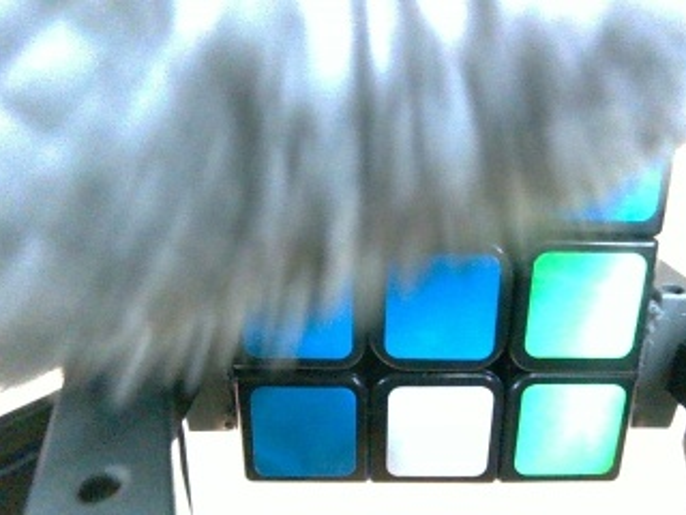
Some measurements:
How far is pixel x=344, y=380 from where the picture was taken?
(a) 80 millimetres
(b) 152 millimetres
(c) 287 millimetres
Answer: a
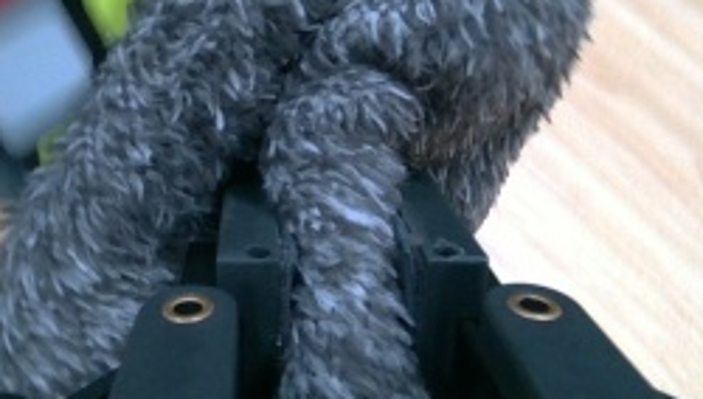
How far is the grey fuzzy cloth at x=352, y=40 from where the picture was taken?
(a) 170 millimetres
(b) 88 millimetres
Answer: b
